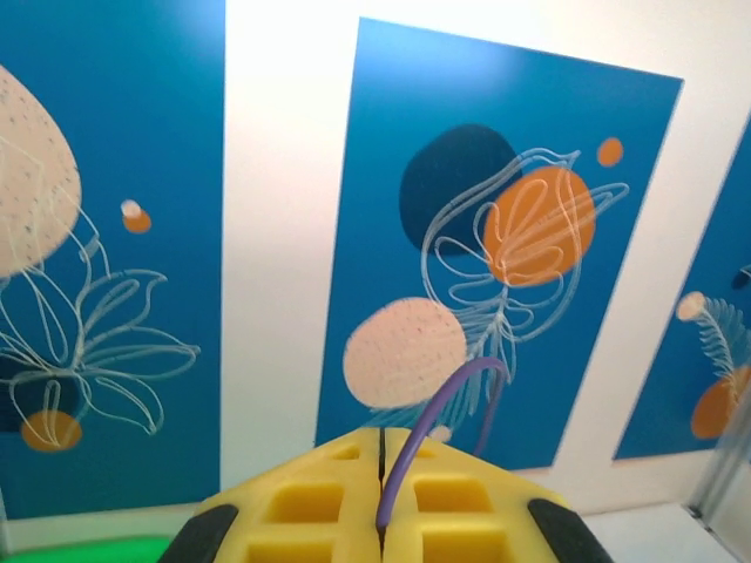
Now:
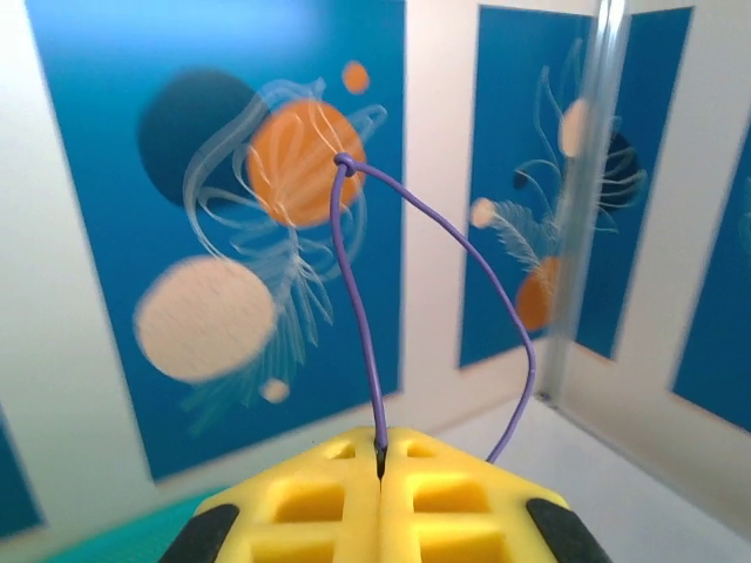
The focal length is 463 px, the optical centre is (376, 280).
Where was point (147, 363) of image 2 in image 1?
[343, 382]
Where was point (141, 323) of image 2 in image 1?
[351, 346]
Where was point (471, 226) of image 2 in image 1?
[674, 318]
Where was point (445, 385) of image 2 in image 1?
[595, 471]
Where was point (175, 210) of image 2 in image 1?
[412, 250]
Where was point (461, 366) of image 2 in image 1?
[617, 458]
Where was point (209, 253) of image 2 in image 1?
[427, 296]
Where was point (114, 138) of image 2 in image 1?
[384, 177]
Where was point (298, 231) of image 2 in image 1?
[510, 290]
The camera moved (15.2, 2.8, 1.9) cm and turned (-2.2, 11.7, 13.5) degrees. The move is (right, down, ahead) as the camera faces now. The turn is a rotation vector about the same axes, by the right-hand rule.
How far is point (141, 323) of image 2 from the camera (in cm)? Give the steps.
In image 1: (351, 346)
Lens distortion: small
With the camera's turn undone = (351, 346) rotated by (2.2, -11.7, -13.5) degrees = (270, 345)
Parallax in x = 270 - 141 = 129 px
Pixels from centre = 270 - 376 = -106 px
Depth = (focal length · move right - pixels from centre · move ahead) / parallax = (463 · 15.2 - (-106) · 1.9) / 129 = (7037.6 - (-201.4)) / 129 = 7239 / 129 = 56.1 cm
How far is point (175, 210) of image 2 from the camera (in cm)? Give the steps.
In image 1: (412, 250)
Lens distortion: small
With the camera's turn undone = (412, 250) rotated by (2.2, -11.7, -13.5) degrees = (308, 235)
Parallax in x = 308 - 175 = 133 px
Pixels from centre = 308 - 376 = -68 px
Depth = (focal length · move right - pixels from centre · move ahead) / parallax = (463 · 15.2 - (-68) · 1.9) / 133 = (7037.6 - (-129.2)) / 133 = 7166.8 / 133 = 53.9 cm
